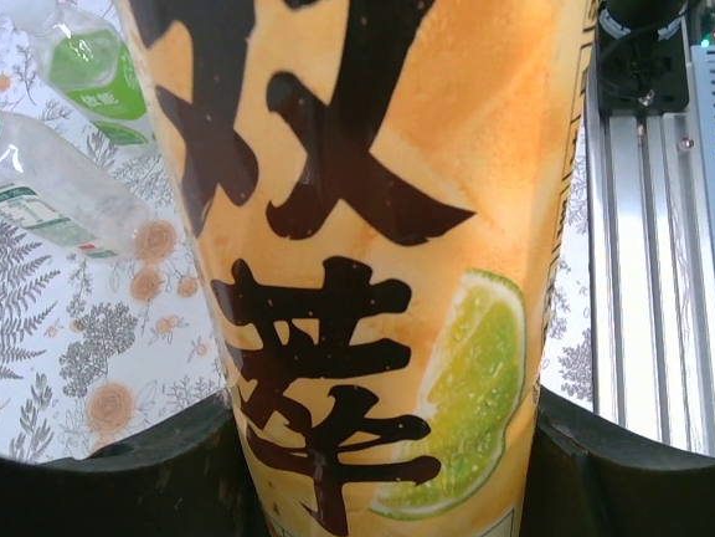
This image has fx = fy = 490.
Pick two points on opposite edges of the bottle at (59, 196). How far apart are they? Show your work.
True size: about 7.0 cm
Opposite edges: (42, 236), (80, 153)
Size in pixels = sqrt((80 - 42)^2 + (236 - 153)^2) = 91 px
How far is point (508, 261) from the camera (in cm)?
6.1
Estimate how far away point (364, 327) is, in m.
0.06
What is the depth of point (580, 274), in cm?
38.0
